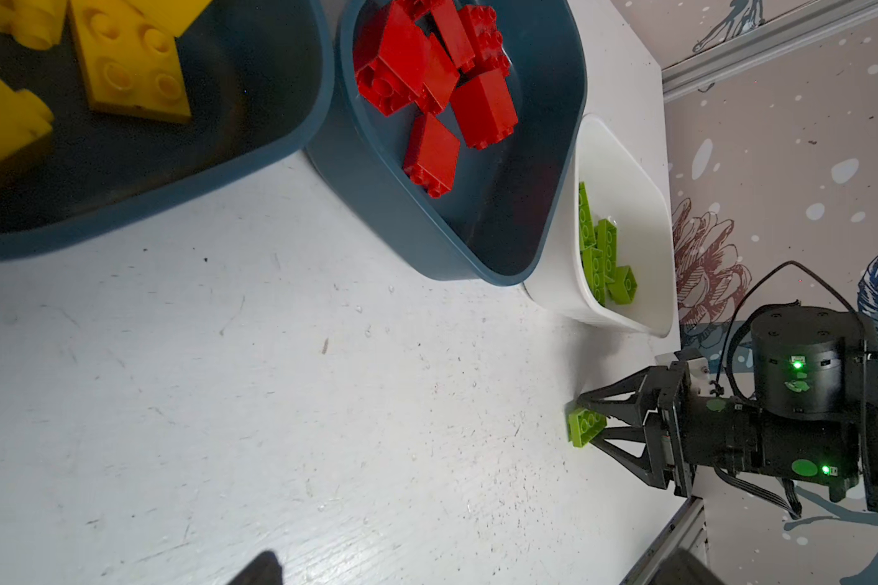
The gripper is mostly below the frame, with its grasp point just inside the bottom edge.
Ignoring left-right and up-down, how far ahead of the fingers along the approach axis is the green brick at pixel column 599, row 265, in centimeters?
38.7 centimeters
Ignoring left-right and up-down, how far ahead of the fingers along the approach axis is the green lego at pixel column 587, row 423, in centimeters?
28.0 centimeters
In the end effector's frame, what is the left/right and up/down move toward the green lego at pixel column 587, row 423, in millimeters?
122 millimeters to the right, 183 millimeters down
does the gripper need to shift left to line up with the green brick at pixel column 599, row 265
nope
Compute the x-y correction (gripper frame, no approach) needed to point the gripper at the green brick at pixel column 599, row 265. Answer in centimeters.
14.9 centimeters to the right, 6.2 centimeters down
